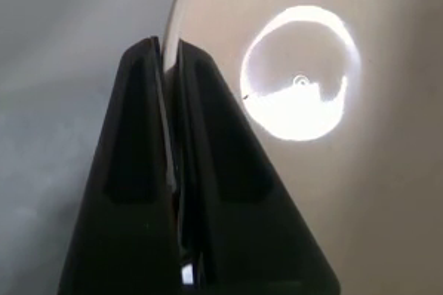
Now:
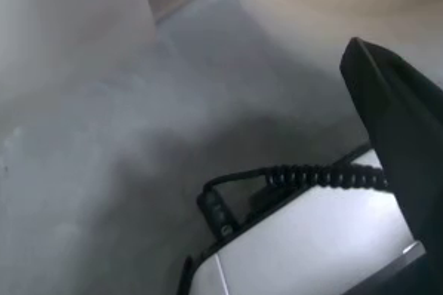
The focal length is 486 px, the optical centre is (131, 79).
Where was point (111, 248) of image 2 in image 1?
[62, 240]
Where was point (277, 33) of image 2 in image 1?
hidden
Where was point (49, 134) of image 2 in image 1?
[35, 120]
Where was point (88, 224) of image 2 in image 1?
[47, 213]
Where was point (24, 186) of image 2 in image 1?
out of view
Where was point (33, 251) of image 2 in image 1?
out of view
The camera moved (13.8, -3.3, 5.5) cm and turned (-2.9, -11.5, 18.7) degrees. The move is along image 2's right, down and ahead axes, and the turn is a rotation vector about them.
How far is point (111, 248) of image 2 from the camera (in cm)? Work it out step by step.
In image 1: (62, 240)
Lens distortion: small
With the camera's turn undone = (62, 240) rotated by (2.9, 11.5, -18.7) degrees = (209, 211)
Disparity in x = 209 - 111 = 98 px
Pixels from centre = 209 - 131 = 78 px
Depth = (focal length * move right - pixels from centre * move ahead) / disparity = (486 * 13.8 - 78 * 5.5) / 98 = (6706.8 - 429) / 98 = 6277.8 / 98 = 64.1 cm
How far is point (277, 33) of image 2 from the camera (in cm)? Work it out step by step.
In image 1: hidden, so can't triangulate
Estimated depth ~ 67.3 cm
